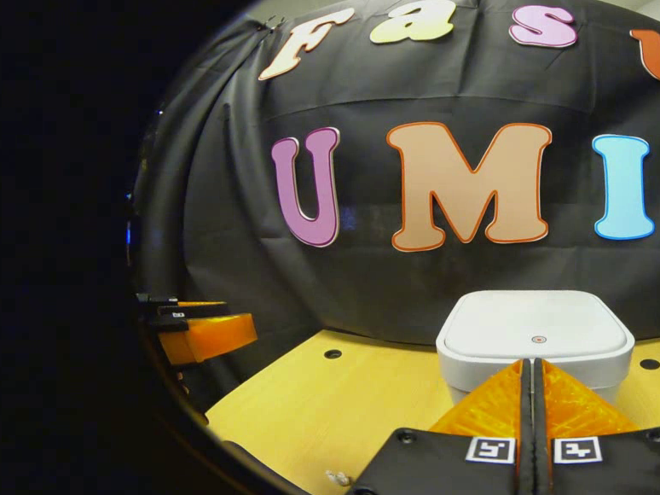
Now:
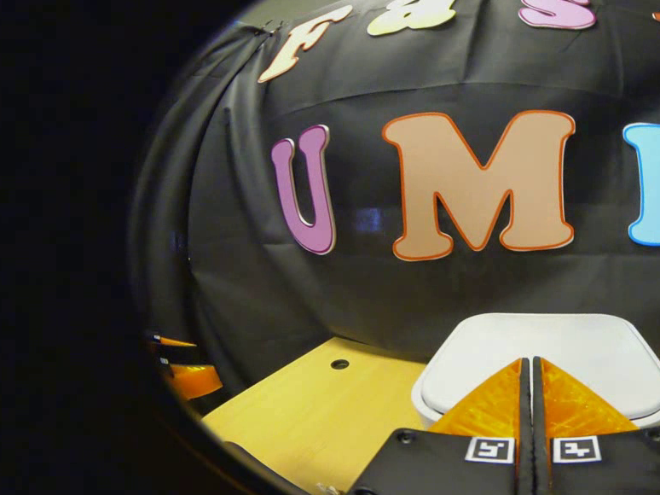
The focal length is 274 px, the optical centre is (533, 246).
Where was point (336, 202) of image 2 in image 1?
[340, 199]
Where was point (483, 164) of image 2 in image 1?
[473, 168]
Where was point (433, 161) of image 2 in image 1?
[431, 165]
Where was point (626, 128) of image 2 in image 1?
[595, 139]
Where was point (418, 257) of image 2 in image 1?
[414, 248]
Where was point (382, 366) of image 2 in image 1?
[373, 355]
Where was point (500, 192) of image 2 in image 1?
[487, 192]
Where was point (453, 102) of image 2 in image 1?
[448, 113]
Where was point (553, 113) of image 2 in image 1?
[534, 126]
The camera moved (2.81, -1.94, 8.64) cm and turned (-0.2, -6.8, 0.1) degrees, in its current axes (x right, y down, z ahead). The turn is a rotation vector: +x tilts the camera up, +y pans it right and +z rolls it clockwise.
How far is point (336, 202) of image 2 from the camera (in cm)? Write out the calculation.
Match in image 1: (340, 199)
Lens distortion: too large to triangulate
Estimated depth ~ 43.7 cm
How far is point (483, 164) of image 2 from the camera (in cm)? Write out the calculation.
Match in image 1: (473, 168)
Lens distortion: too large to triangulate
Estimated depth ~ 45.4 cm
